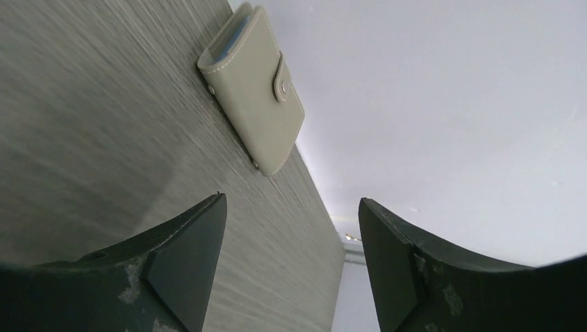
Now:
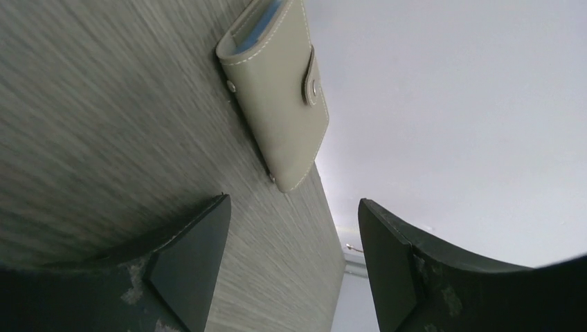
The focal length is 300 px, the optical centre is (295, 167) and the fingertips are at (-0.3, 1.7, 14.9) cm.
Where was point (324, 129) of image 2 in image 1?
[301, 121]
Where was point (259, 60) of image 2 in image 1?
[230, 68]
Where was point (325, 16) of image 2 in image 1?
[291, 27]
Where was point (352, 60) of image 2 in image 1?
[319, 60]
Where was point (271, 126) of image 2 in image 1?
[248, 120]
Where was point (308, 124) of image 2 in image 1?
[283, 117]
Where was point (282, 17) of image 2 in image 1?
[247, 33]
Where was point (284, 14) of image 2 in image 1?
[249, 30]
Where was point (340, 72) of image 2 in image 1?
[311, 71]
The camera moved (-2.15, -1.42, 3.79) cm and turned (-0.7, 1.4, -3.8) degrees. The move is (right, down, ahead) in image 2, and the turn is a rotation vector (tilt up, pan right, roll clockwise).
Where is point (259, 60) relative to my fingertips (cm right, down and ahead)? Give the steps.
Match in image 1: (230, 68)
Lens distortion: small
With the camera's turn undone = (230, 68) rotated by (0.7, -1.4, 3.8) degrees = (229, 59)
Disparity in x = 229 - 259 = -30 px
Pixels from centre = 229 - 295 = -66 px
Depth = (focal length * move right - pixels from centre * move ahead) / disparity = (300 * (-2.15) - (-66) * 3.79) / (-30) = (-645 - (-250.14)) / (-30) = -394.86 / (-30) = 13.2 cm
Right of the camera = (x - centre x) * depth / focal length = (259 - 295) * 13.2 / 300 = -1.6 cm
Down from the camera = (y - centre y) * depth / focal length = (60 - 167) * 13.2 / 300 = -4.7 cm
Offset = (right, down, depth) - fingertips = (-1.6, -4.7, 13.2) - (-0.3, 1.7, 14.9) = (-1.3, -6.4, -1.7) cm
Would closing now pinch that exact spot? no
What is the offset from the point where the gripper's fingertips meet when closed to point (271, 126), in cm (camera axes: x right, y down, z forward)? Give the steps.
Match in image 1: (248, 120)
Lens distortion: small
With the camera's turn undone = (248, 120) rotated by (0.7, -1.4, 3.8) degrees = (244, 113)
Disparity in x = 244 - 271 = -27 px
Pixels from centre = 244 - 295 = -51 px
Depth = (focal length * move right - pixels from centre * move ahead) / disparity = (300 * (-2.15) - (-51) * 3.79) / (-27) = (-645 - (-193.29)) / (-27) = -451.71 / (-27) = 16.7 cm
Right of the camera = (x - centre x) * depth / focal length = (271 - 295) * 16.7 / 300 = -1.3 cm
Down from the camera = (y - centre y) * depth / focal length = (126 - 167) * 16.7 / 300 = -2.3 cm
Offset = (right, down, depth) - fingertips = (-1.3, -2.3, 16.7) - (-0.3, 1.7, 14.9) = (-1.0, -4.0, 1.8) cm
Would closing now pinch that exact spot? no
